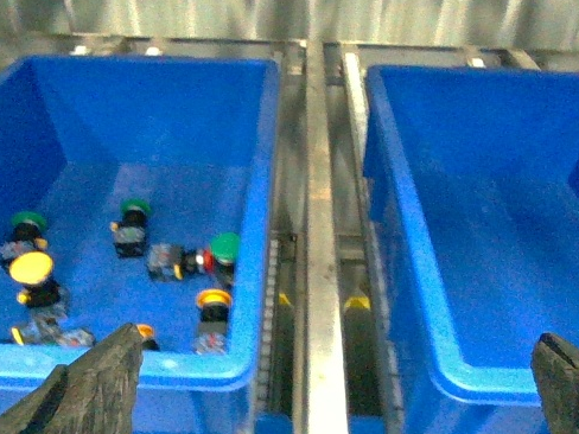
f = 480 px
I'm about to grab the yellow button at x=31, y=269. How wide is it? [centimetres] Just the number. 4.6
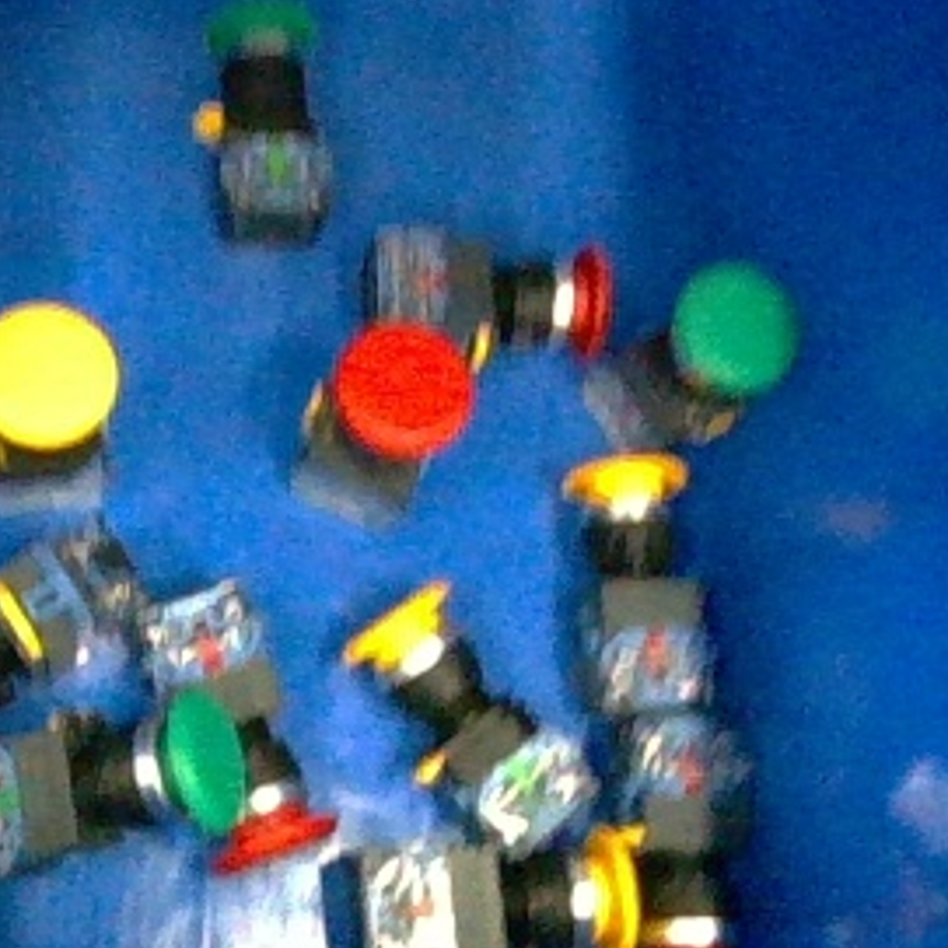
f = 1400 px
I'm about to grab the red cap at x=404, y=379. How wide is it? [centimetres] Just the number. 3.6
